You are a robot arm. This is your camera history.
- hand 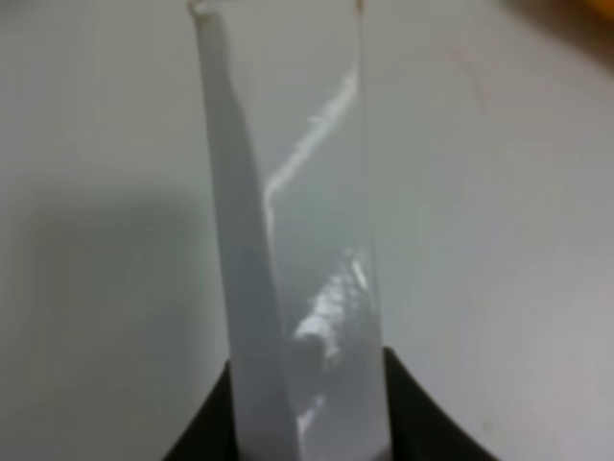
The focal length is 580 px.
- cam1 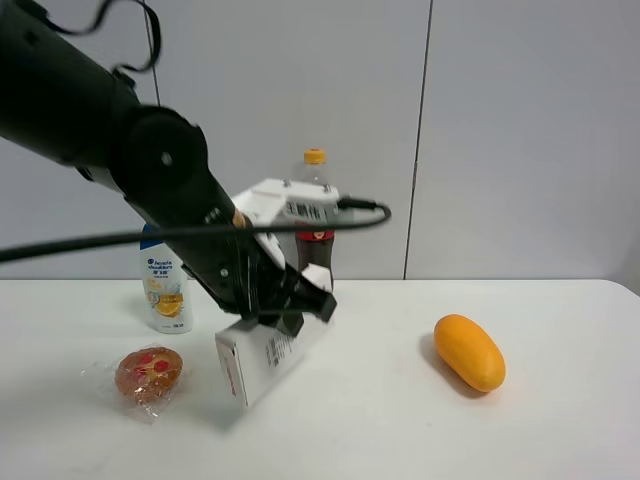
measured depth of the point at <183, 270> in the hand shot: 229 millimeters
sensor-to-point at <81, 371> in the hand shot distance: 219 millimeters
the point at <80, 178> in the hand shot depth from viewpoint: 235 millimeters
